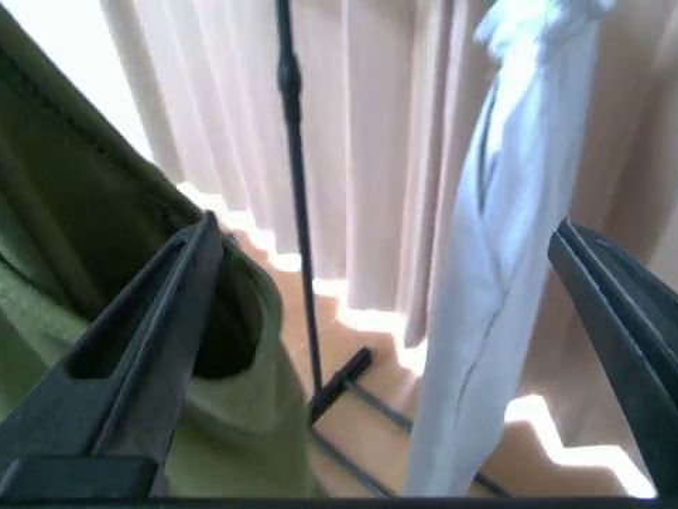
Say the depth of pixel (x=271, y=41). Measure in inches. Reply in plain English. Relative to the camera, pixel (x=271, y=41) sits at a depth of 31.5 inches.
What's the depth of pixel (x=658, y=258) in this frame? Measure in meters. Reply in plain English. Pixel (x=658, y=258) has a depth from the camera of 0.610 meters.
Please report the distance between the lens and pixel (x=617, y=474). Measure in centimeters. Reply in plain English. Pixel (x=617, y=474) has a depth from the camera of 95.4 centimeters.
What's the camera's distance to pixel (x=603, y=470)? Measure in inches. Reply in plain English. The distance between the lens and pixel (x=603, y=470) is 38.2 inches.
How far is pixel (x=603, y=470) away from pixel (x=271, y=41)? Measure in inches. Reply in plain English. The actual distance between pixel (x=603, y=470) and pixel (x=271, y=41) is close to 43.3 inches.
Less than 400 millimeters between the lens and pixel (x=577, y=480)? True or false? false
